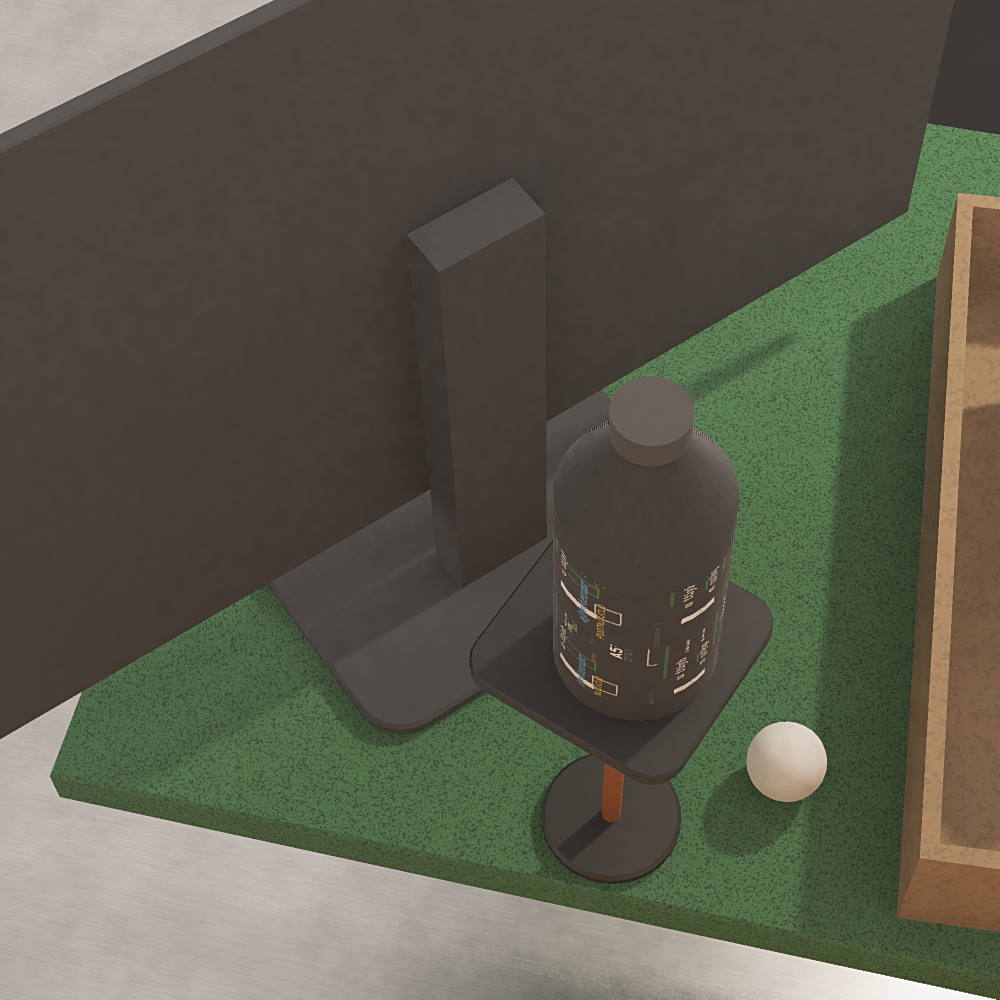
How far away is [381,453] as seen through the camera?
1.017 m

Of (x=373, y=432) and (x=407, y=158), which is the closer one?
(x=407, y=158)

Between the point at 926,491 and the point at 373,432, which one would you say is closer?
the point at 373,432

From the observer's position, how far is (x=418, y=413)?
101.0 centimetres

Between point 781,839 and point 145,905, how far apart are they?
0.973 metres

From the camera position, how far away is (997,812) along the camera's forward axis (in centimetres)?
104.6

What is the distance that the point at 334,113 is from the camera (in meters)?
0.812

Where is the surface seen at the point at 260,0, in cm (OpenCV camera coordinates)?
(-28.4, -59.2, 247.9)

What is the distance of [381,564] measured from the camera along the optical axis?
3.681ft

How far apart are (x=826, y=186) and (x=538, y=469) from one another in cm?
21.1

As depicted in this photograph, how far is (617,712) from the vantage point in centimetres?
86.5

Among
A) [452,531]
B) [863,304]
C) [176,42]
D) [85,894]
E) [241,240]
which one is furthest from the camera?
[176,42]

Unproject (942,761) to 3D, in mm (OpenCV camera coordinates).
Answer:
(208, 123, 983)

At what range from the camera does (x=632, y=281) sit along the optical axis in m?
1.040

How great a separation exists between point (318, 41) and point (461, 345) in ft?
0.642

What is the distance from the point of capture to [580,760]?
1.060m

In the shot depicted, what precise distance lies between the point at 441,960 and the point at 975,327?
0.879 metres
